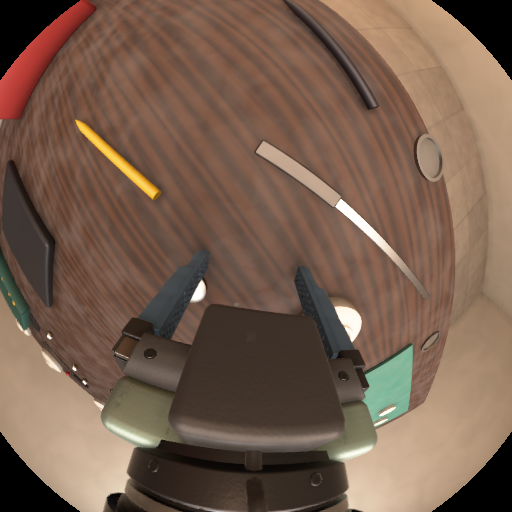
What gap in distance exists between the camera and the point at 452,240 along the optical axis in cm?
15.0

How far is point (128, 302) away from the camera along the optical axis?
0.192m

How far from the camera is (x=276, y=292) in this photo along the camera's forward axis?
179mm

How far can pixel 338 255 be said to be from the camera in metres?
0.163

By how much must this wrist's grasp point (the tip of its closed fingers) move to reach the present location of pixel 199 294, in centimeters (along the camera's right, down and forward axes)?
(-5.1, 2.7, 0.3)

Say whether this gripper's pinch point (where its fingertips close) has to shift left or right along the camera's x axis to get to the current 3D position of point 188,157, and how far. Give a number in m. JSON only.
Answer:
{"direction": "left", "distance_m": 0.053}

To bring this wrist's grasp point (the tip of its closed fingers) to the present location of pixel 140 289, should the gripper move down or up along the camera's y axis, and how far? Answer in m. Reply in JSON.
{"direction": "down", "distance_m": 0.029}

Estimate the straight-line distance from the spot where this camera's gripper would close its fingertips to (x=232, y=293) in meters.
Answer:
0.036

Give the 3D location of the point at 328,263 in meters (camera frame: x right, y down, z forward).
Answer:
(0.068, 0.007, 0.166)

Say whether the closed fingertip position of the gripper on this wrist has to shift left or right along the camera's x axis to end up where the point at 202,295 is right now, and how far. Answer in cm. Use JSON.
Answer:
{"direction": "left", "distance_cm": 4.9}

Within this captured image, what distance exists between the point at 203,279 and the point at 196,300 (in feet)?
0.079

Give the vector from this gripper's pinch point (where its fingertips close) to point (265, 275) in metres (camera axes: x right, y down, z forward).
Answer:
(0.012, 0.008, 0.003)

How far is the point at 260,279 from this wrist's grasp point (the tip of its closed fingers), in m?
0.015

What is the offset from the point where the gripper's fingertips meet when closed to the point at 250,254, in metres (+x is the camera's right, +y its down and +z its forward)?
(-0.002, -0.011, -0.004)

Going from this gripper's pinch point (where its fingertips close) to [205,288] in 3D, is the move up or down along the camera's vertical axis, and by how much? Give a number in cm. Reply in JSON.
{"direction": "down", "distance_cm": 2.1}

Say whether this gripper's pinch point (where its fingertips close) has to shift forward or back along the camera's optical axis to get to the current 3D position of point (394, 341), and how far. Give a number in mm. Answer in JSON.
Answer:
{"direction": "forward", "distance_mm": 46}

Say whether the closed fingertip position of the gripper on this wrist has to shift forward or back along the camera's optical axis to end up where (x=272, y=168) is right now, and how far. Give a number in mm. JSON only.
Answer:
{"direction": "back", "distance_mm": 33}

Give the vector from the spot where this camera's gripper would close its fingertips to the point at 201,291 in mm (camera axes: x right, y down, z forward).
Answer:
(-49, 24, 2)
